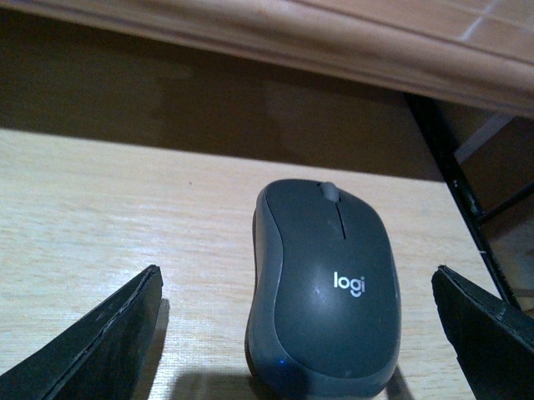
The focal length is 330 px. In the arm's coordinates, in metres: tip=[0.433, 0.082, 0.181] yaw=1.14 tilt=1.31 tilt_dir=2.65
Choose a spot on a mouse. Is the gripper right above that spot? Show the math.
Mouse: at (325, 292)
Spot straight below the gripper: (280, 300)
Gap right in the image ≈ 0.014 m
Gap up in the image ≈ 0.002 m
Image right, in the arm's axes = (cos(yaw), sin(yaw)) = (cos(1.14), sin(1.14)) = (0.418, 0.909)
Image up, in the arm's axes = (-sin(yaw), cos(yaw)) = (-0.909, 0.418)
Move = gap right · image right + gap up · image up = 0.014 · (0.418, 0.909) + 0.002 · (-0.909, 0.418) = (0.004, 0.014) m
Target = tip + move = (0.433, 0.082) + (0.004, 0.014) = (0.437, 0.096) m
Distance to move = √(0.004² + 0.014²) = 0.015 m
Lined up (within 0.02 m)? 0.015 < 0.02, so yes
